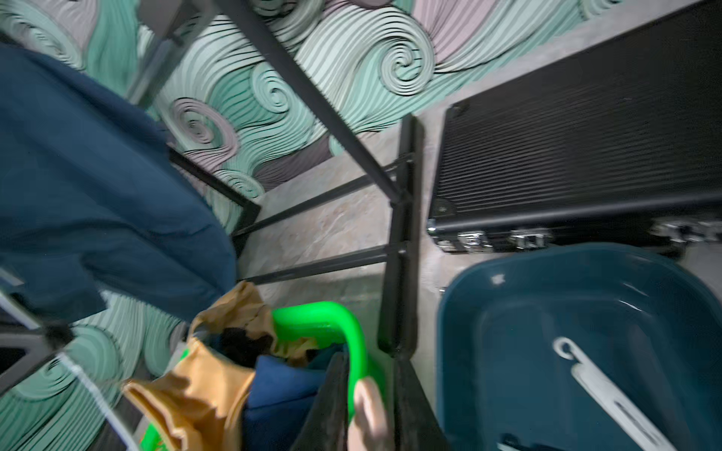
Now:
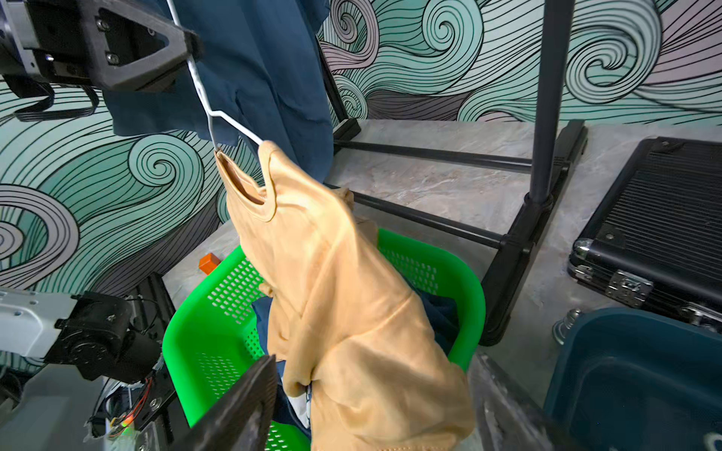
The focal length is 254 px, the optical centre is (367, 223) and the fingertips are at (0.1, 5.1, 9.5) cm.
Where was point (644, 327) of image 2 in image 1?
[488, 274]
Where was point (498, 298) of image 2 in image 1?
[395, 309]
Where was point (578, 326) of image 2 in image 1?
[445, 300]
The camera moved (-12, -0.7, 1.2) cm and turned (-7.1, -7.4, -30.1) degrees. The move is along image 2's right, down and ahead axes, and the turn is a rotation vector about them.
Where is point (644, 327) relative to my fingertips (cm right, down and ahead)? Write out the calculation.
In image 1: (488, 274)
Lens distortion: small
Without the rotation = (488, 274) rotated by (7.1, 7.4, 30.1) degrees = (488, 309)
Shift in x = 488 - 644 = -156 px
Pixels from centre = 488 - 367 = 121 px
Depth = (focal length * move right - pixels from centre * move ahead) / shift = (254 * (-12) - 121 * 1.2) / (-156) = (-3048 - 145.2) / (-156) = -3193.2 / (-156) = 20.5 cm
Right of the camera ~ 22.5 cm
Down from the camera ~ 7.9 cm
From the fingertips = (right, down, depth) - fingertips = (22.5, 7.9, 20.5) - (0.1, 5.1, 9.5) = (22.4, 2.8, 11.0) cm
Between the fingers? no
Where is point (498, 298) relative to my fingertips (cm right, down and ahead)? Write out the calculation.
In image 1: (395, 309)
Lens distortion: small
Without the rotation = (395, 309) rotated by (7.1, 7.4, 30.1) degrees = (387, 288)
Shift in x = 387 - 498 = -111 px
Pixels from centre = 387 - 367 = 20 px
Depth = (focal length * move right - pixels from centre * move ahead) / shift = (254 * (-12) - 20 * 1.2) / (-111) = (-3048 - 24) / (-111) = -3072 / (-111) = 27.7 cm
Right of the camera ~ 14.2 cm
Down from the camera ~ 7.6 cm
From the fingertips = (right, down, depth) - fingertips = (14.2, 7.6, 27.7) - (0.1, 5.1, 9.5) = (14.1, 2.5, 18.2) cm
Between the fingers? no
